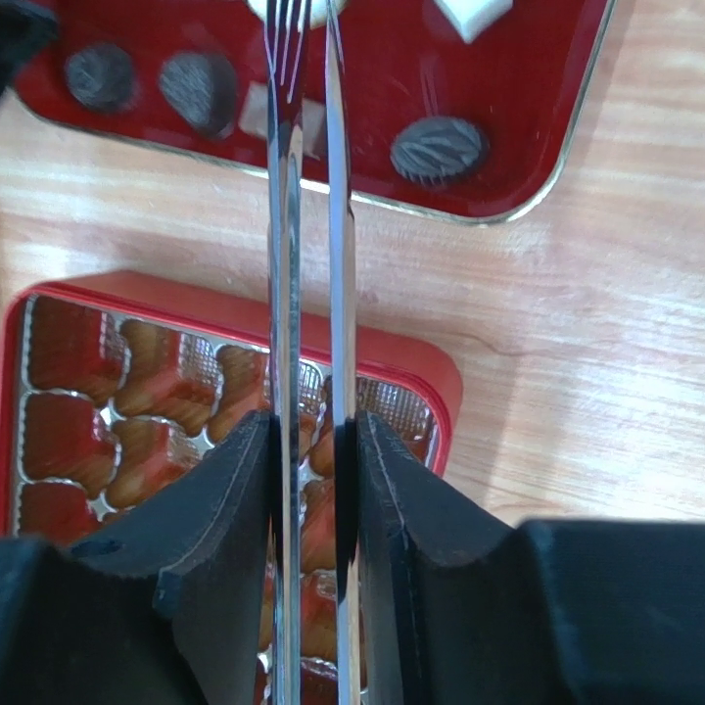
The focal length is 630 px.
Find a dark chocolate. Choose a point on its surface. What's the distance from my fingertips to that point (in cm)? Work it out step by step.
Where the fingertips would meet: pixel (309, 423), depth ≈ 14.9 cm
Dark chocolate: pixel (439, 147), depth ≈ 23.3 cm
Forward = object depth - fingertip depth = 23.3 - 14.9 = 8.4 cm
Right of the fingertips ≈ 4.8 cm
Down from the fingertips ≈ -9.2 cm
Total distance = √(forward² + right² + down²) = √(8.4² + 4.8² + (-9.2)²) = 13.4 cm
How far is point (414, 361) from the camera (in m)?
0.241
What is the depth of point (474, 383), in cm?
26.4
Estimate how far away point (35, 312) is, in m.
0.259
